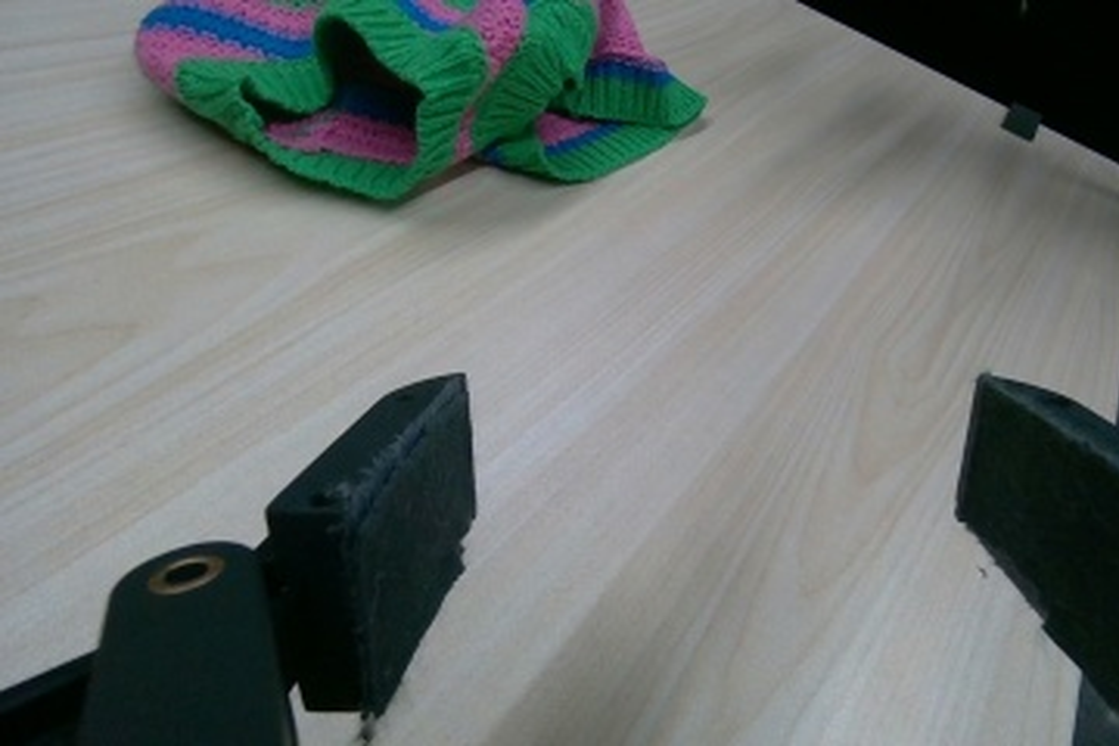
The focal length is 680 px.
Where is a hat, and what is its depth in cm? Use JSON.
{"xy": [421, 73], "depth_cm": 19.3}
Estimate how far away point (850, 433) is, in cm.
20.4
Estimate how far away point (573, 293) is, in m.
0.21
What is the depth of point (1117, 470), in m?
0.07
